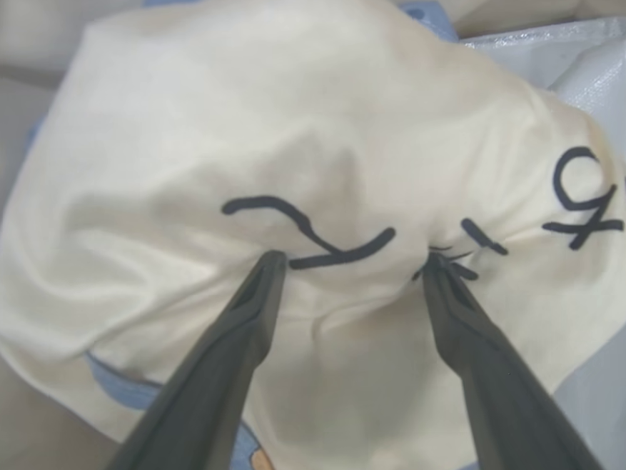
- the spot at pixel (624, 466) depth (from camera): 24.0 cm
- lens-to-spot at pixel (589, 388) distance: 24.3 cm
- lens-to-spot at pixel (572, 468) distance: 4.7 cm
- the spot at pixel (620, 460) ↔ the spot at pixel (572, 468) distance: 31.6 cm
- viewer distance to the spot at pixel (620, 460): 24.1 cm
